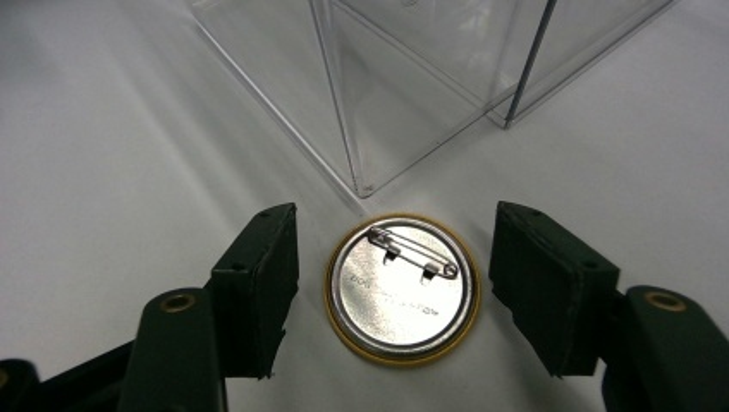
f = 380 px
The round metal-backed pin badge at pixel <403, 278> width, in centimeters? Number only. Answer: 4.3
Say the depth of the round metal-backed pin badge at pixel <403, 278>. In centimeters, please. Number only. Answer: 10.7
